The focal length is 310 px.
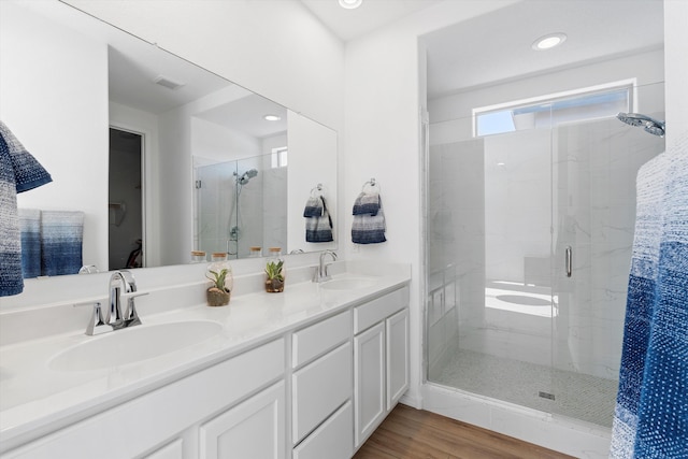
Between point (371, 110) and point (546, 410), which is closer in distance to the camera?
point (546, 410)

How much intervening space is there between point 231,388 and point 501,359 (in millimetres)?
2293

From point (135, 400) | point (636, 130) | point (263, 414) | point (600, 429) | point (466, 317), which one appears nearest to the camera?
point (135, 400)

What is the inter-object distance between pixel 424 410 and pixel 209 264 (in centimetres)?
166

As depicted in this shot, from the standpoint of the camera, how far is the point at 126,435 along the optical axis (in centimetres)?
67

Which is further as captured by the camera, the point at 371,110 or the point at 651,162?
the point at 371,110

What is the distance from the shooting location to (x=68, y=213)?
1.06 meters

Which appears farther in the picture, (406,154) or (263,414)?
(406,154)

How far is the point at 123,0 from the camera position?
1.21 m

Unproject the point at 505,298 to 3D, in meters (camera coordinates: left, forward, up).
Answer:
(-1.30, 2.49, -0.55)

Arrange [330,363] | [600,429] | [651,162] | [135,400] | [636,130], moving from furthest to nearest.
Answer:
[636,130], [600,429], [330,363], [135,400], [651,162]

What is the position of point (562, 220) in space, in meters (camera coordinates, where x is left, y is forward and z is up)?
(-1.56, 2.21, 0.06)

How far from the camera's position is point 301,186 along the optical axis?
208 cm

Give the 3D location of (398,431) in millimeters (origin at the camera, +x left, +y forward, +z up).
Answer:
(-320, 1819, -1191)

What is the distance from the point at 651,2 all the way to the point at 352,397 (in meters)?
2.88

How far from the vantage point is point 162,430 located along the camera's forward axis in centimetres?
73

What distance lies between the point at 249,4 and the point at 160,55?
2.21ft

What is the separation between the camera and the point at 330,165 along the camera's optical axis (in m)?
2.31

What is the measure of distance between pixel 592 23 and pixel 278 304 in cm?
269

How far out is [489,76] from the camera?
279cm

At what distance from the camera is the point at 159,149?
1.33 meters

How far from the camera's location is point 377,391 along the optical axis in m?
1.70

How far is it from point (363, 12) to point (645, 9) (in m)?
1.77
